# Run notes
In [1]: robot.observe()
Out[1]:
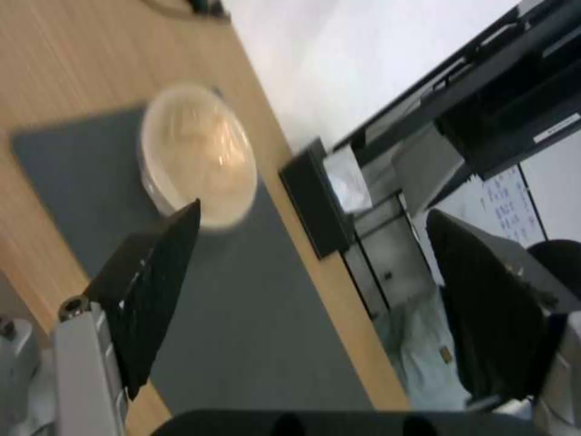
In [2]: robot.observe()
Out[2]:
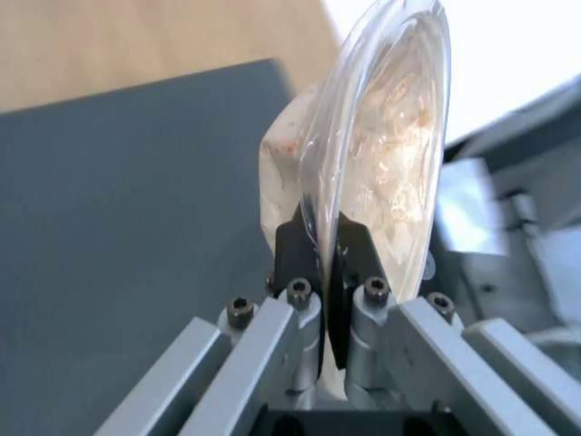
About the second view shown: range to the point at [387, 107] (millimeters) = 170
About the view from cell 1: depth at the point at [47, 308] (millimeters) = 230
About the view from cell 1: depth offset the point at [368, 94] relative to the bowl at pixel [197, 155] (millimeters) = 318
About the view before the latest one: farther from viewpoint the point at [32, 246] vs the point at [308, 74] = point at [308, 74]
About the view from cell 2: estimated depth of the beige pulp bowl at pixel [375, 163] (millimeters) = 179
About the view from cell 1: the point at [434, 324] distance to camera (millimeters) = 1205
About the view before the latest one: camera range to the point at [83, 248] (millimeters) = 268
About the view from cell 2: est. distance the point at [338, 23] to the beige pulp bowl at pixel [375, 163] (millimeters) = 460
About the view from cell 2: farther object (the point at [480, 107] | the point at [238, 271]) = point at [480, 107]
